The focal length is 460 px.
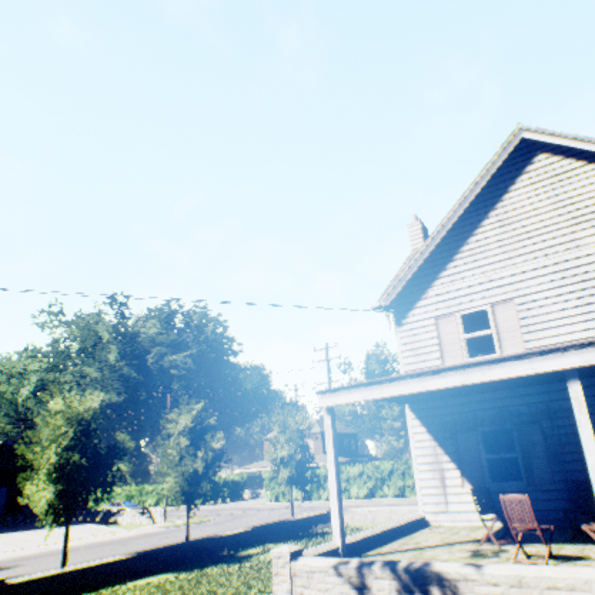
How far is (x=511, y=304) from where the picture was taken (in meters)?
13.1

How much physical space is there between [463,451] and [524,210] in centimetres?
743

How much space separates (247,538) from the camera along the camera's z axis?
71.2ft

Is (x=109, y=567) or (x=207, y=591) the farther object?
(x=109, y=567)

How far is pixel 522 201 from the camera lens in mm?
13669

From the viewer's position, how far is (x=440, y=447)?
1323cm

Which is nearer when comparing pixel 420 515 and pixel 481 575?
pixel 481 575

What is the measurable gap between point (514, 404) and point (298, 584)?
7.83m

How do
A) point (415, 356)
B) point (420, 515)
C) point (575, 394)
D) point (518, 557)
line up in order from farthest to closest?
point (415, 356)
point (420, 515)
point (518, 557)
point (575, 394)

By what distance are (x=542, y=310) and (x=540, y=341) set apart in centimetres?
90

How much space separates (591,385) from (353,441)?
201ft

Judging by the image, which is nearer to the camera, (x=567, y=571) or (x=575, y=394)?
(x=567, y=571)

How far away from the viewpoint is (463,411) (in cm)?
1311

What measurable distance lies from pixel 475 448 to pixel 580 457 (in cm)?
259

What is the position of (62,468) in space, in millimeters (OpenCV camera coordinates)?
(-9106, 6721, 18119)

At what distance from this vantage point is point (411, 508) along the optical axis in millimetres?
25197

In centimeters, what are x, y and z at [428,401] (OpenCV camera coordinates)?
(409, 324, 1379)

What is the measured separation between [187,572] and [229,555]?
302 centimetres

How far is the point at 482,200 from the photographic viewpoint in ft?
47.4

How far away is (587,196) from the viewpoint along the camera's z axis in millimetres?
12624

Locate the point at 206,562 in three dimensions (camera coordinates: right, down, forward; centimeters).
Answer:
(-367, 1088, 1853)

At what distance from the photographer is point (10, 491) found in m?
42.2

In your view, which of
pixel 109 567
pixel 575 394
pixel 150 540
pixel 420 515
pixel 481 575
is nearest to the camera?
pixel 481 575
